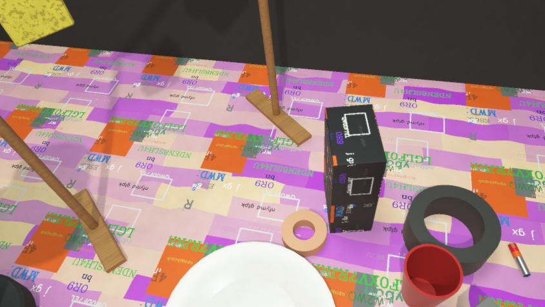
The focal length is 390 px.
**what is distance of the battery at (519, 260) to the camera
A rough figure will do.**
20 inches

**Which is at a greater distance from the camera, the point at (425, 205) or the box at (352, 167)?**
the point at (425, 205)

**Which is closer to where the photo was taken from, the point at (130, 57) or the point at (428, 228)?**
the point at (428, 228)

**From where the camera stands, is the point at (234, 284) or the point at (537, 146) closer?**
the point at (234, 284)

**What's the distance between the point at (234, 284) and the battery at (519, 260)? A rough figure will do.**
15 inches

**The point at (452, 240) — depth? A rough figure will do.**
22 inches

